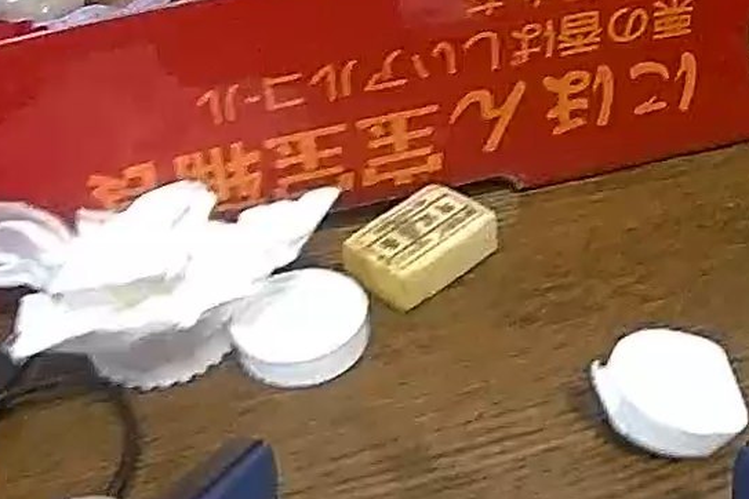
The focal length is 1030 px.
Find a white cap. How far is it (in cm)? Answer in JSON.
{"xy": [302, 330], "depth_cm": 21.8}
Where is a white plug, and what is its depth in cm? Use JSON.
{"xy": [671, 392], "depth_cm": 19.5}
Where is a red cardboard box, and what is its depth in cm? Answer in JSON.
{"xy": [378, 93], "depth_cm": 23.9}
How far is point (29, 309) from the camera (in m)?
0.193
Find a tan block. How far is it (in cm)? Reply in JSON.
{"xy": [422, 247], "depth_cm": 23.8}
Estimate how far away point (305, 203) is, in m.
0.225
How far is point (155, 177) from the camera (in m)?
0.231
